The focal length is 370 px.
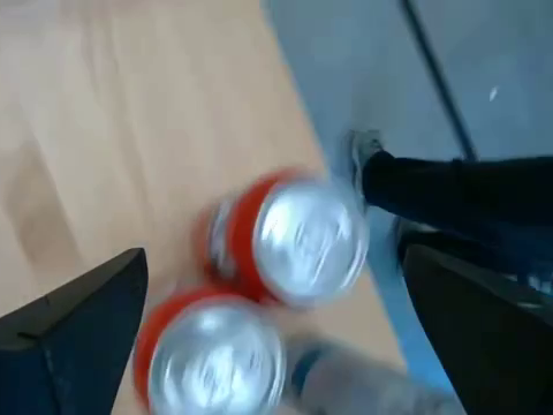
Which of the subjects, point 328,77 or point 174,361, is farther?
point 328,77

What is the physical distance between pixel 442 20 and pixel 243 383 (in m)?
1.982

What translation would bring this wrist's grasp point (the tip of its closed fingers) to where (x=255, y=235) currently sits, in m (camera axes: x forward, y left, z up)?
(0.043, 0.009, 0.007)

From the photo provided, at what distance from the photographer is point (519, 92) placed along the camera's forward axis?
1.880 m

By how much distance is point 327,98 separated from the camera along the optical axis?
146.7 centimetres

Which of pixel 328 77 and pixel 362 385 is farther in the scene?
pixel 328 77

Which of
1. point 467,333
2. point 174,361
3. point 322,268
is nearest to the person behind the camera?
point 467,333

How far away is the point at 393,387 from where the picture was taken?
0.187m

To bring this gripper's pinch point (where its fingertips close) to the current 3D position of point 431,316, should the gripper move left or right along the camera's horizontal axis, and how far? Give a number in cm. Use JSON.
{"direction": "right", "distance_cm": 3.8}

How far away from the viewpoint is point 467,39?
178.6 centimetres

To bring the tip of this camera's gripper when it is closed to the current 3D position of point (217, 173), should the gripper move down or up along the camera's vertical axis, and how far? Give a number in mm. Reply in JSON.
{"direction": "up", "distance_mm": 44}

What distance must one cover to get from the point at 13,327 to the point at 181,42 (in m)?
0.259

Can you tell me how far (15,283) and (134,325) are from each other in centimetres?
32.6

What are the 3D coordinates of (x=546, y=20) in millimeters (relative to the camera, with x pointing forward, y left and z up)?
(2001, -1346, 939)

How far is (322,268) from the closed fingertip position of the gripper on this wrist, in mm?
55

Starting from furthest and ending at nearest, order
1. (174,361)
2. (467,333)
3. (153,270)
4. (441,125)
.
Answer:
(441,125)
(153,270)
(174,361)
(467,333)

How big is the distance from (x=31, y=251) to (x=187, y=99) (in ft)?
0.739

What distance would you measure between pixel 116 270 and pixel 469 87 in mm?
1981

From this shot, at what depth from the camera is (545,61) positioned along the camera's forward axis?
6.462 feet

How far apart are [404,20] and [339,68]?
0.425 meters

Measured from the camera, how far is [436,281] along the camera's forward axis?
95 millimetres

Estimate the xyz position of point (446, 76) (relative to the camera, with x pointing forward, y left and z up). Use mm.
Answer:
(1716, -743, 576)

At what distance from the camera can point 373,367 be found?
21.2 cm

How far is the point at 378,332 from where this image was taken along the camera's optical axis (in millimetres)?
313

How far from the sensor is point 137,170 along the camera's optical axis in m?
0.253

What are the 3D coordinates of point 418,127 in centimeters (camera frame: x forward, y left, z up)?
(162.7, -59.1, 33.6)

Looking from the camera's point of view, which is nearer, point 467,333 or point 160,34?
point 467,333
